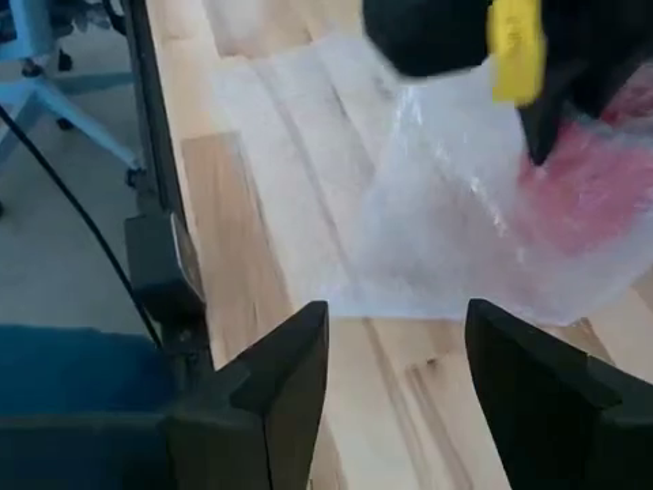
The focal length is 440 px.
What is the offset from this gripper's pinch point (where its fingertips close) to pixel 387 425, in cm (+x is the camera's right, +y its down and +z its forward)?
(1.3, 7.9, 12.9)

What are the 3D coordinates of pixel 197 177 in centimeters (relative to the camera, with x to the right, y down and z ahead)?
(-9.2, -4.8, 32.7)

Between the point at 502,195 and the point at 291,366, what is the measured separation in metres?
0.29

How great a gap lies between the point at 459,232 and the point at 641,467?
10.46 inches

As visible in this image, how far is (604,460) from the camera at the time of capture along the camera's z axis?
0.05m

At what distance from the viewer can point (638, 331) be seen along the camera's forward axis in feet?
0.87

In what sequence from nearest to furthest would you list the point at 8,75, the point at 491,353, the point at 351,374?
the point at 491,353 < the point at 351,374 < the point at 8,75

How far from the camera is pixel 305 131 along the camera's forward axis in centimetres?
35.3

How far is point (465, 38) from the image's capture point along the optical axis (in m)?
0.16

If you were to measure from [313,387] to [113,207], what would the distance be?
1307mm

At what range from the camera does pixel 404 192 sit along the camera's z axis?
32.2 centimetres

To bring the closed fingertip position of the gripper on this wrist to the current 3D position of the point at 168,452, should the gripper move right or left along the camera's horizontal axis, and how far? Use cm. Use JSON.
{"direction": "left", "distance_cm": 3.2}

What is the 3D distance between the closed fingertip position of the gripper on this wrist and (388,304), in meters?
0.17

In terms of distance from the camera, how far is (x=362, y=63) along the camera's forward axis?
1.310 ft

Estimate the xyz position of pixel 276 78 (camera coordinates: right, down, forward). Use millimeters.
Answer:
(-42, -144, 386)

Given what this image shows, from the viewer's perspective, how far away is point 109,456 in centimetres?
3.6

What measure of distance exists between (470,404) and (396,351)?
0.166 feet

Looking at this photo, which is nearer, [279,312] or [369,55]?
[279,312]

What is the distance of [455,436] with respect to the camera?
23.4cm

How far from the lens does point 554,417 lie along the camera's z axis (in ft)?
0.21

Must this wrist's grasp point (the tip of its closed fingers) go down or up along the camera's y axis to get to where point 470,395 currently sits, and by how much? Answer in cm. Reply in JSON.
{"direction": "down", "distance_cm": 6.7}

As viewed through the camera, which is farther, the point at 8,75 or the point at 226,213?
the point at 8,75

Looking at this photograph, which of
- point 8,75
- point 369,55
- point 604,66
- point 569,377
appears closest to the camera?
point 569,377

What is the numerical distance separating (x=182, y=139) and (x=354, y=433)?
246 mm

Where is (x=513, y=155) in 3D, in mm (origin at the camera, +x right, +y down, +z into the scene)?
(150, -71, 342)

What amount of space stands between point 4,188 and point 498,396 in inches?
60.57
